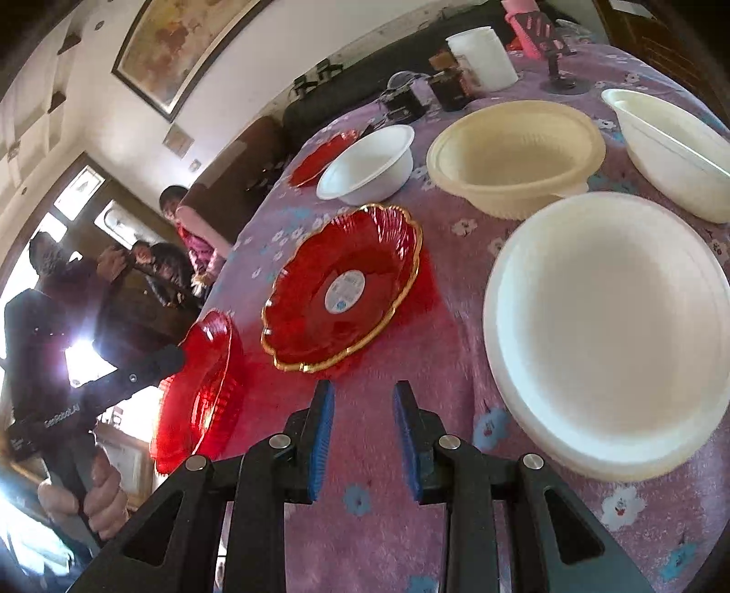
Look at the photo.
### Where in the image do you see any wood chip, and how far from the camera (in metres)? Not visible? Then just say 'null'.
null

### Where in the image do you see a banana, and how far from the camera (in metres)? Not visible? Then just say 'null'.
null

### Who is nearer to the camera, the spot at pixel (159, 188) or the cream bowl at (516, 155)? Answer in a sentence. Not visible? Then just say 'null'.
Of the cream bowl at (516, 155) and the spot at pixel (159, 188), the one nearer the lens is the cream bowl at (516, 155).

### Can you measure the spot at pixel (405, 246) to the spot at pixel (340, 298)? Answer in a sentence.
The real-world distance between the spot at pixel (405, 246) and the spot at pixel (340, 298) is approximately 0.079 m.

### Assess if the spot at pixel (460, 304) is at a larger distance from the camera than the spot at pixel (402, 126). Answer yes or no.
No.

